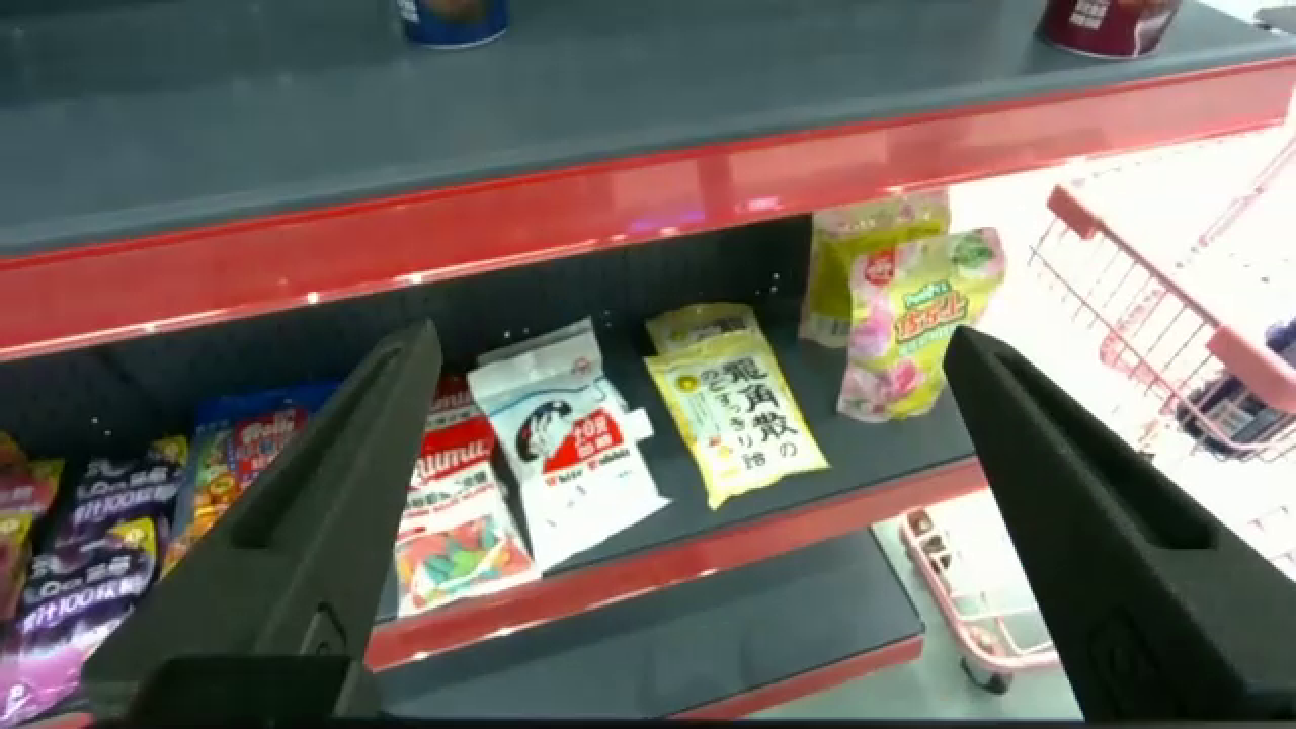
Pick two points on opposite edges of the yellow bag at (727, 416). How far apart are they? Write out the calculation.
Real size ≈ 12.9 cm
Edge pixels: (683, 437), (789, 389)
Size in the image = √((789 - 683)² + (437 - 389)²) = 116 px
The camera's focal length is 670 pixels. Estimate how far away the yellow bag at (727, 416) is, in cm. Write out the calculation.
Distance from the camera = focal length × real size / size in the image = 670 × 12.9 / 116 = 74.5 cm
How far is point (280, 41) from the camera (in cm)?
41.1
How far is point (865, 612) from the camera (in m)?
0.987
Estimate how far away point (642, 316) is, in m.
0.809
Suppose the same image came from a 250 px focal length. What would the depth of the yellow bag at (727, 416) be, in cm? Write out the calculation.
Distance from the camera = focal length × real size / size in the image = 250 × 12.9 / 116 = 27.8 cm
